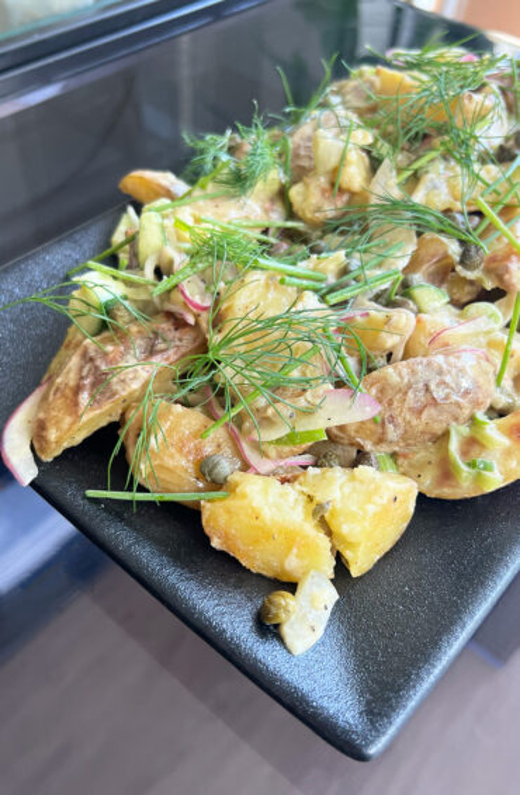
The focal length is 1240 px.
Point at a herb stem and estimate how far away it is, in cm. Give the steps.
Location: (155, 496)
Opposite edges: (85, 495), (228, 496)
Size in the image = √((228 - 85)² + (496 - 495)²) = 143 px
True size ≈ 3.7 cm
Distance = focal length · true size / size in the image = 1240 · 3.7 / 143 = 32.1 cm
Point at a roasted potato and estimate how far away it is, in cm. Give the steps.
Location: (104, 384)
Opposite edges: (33, 437), (196, 326)
Size in the image = √((196 - 33)² + (437 - 326)²) = 197 px
True size ≈ 5.3 cm
Distance = focal length · true size / size in the image = 1240 · 5.3 / 197 = 33.4 cm
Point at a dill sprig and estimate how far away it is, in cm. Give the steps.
Location: (401, 218)
Opposite edges: (328, 221), (481, 240)
Size in the image = √((481 - 328)² + (240 - 221)²) = 154 px
True size ≈ 4.6 cm
Distance = focal length · true size / size in the image = 1240 · 4.6 / 154 = 37.0 cm
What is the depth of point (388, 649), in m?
0.30
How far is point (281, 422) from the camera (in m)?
0.33
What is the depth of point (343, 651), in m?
0.30
